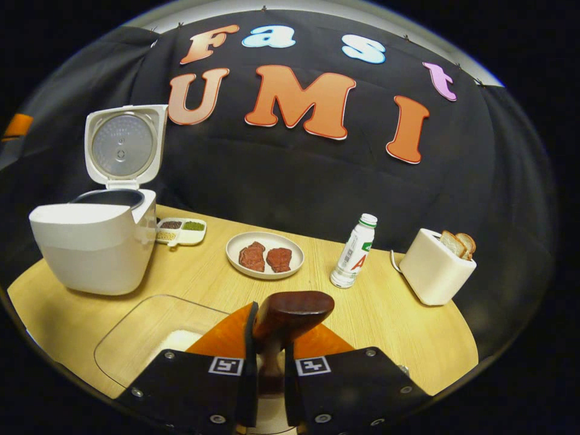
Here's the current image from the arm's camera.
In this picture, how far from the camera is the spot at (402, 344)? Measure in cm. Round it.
The depth is 25 cm.

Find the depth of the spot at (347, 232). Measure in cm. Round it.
Looks like 72 cm.

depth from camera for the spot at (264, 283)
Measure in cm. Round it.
About 40 cm.

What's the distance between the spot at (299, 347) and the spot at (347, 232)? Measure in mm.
They're about 673 mm apart.

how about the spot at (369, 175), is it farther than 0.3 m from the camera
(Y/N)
Y

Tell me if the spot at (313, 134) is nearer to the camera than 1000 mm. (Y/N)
Y

